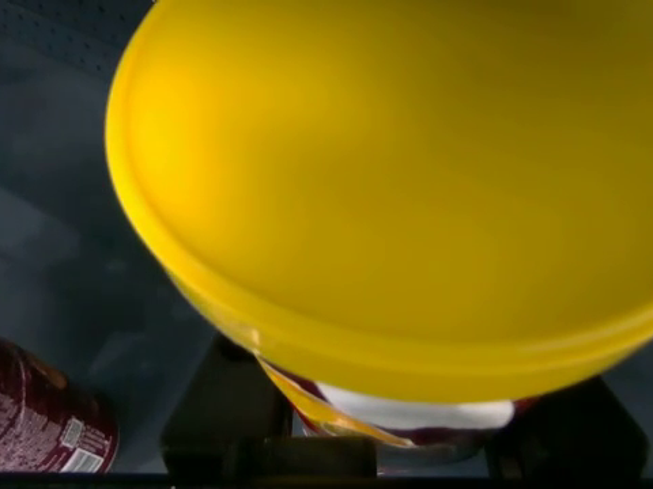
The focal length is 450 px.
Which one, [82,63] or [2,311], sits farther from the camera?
[82,63]

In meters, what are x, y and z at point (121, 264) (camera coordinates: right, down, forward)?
(-0.148, 0.014, 0.325)

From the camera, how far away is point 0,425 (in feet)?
0.60

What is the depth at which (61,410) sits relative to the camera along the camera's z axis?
8.36 inches

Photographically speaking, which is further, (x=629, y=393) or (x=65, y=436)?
(x=629, y=393)

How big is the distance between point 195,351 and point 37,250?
0.15m

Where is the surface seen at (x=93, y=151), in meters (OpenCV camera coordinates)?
(-0.203, -0.081, 0.392)

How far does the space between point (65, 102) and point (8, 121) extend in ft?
0.17

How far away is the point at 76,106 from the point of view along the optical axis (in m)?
0.43

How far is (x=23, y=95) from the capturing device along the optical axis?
0.44 m

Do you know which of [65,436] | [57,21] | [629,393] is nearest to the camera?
[65,436]

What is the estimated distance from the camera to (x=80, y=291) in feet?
1.03

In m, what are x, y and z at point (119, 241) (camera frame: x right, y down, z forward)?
(-0.155, -0.002, 0.337)

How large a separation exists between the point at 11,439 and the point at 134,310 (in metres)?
0.12

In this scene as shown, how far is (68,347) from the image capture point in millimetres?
290

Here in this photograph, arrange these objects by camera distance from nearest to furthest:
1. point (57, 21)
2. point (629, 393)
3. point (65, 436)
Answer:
1. point (65, 436)
2. point (629, 393)
3. point (57, 21)

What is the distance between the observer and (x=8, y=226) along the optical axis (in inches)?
13.62

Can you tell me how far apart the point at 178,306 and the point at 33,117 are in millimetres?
261

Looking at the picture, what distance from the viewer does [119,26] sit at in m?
0.38

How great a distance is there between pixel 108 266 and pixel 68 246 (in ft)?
0.13

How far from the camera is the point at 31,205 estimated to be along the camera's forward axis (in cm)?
35.7

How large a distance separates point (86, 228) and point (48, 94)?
0.606 feet
